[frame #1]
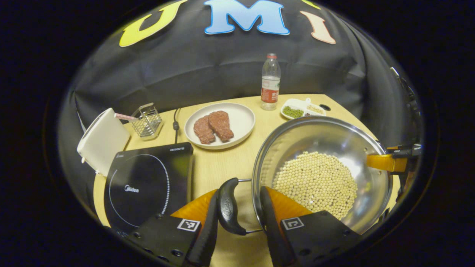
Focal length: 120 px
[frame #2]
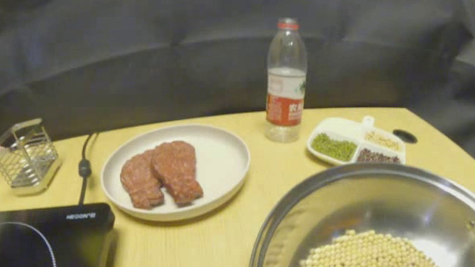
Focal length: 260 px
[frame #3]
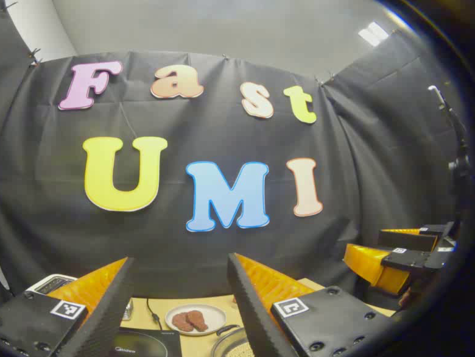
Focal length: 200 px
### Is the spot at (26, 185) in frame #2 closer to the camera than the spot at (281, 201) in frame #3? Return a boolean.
True

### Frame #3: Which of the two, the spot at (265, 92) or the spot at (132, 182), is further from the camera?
The spot at (265, 92).

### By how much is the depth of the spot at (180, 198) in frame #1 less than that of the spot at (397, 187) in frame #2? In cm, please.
7.3 cm.

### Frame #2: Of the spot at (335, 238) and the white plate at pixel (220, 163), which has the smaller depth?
The spot at (335, 238).

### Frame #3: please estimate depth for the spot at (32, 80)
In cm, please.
45.1 cm.

